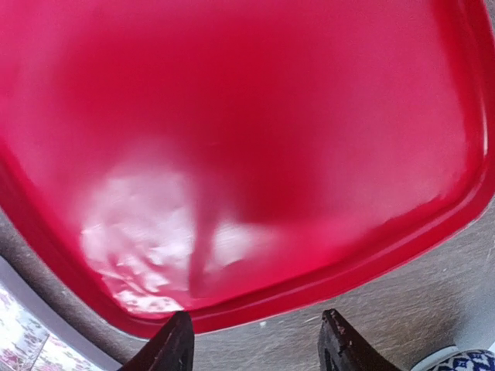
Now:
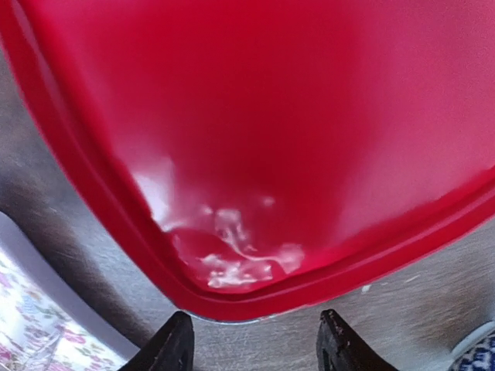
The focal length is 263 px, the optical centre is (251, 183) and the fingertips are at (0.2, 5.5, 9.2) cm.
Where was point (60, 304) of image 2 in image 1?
[39, 319]
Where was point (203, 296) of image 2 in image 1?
[135, 319]
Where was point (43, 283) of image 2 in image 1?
[29, 305]
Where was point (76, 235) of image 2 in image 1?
[45, 272]
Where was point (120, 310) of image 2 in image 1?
[84, 323]
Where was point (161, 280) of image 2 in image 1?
[102, 308]
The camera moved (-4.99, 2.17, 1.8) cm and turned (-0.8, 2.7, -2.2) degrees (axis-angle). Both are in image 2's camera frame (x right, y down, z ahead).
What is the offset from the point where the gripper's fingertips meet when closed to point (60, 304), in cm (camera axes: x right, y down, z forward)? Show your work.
Match in image 1: (39, 319)
Lens distortion: too large to triangulate
Depth ≈ 7.6 cm
Right of the camera ≈ -7.4 cm
Down from the camera ≈ 4.7 cm
From the fingertips = (right, down, depth) - fingertips = (-7.4, 4.7, 7.6) - (0.2, 5.5, 9.2) = (-7.6, -0.8, -1.6) cm
Would the fingertips close on that exact spot? no
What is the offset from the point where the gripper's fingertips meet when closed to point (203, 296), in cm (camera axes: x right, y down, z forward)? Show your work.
Match in image 1: (135, 319)
Lens distortion: too large to triangulate
Depth ≈ 8.8 cm
Right of the camera ≈ -1.8 cm
Down from the camera ≈ 4.1 cm
From the fingertips = (right, down, depth) - fingertips = (-1.8, 4.1, 8.8) - (0.2, 5.5, 9.2) = (-2.0, -1.4, -0.4) cm
Would the fingertips close on that exact spot? maybe
